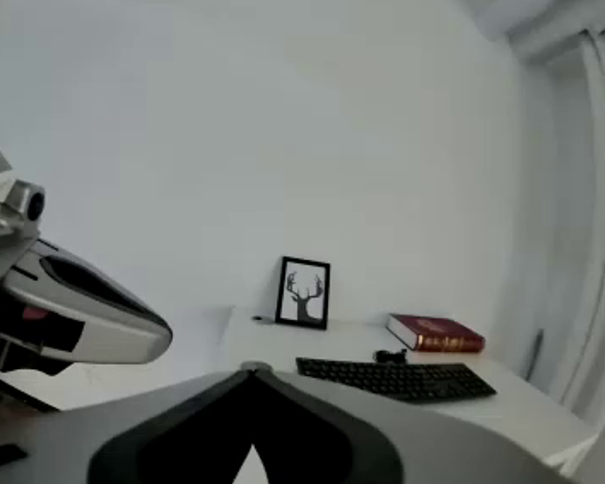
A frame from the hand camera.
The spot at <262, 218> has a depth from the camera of 766 mm.
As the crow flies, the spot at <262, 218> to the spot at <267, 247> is 89 mm.
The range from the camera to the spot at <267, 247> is 771 mm.
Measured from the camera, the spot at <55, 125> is 680 mm away.
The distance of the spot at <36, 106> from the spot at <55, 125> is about 183 mm.
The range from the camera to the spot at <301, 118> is 762 mm.
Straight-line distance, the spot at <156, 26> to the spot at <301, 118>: 674 mm.
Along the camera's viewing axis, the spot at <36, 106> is 662 mm out.
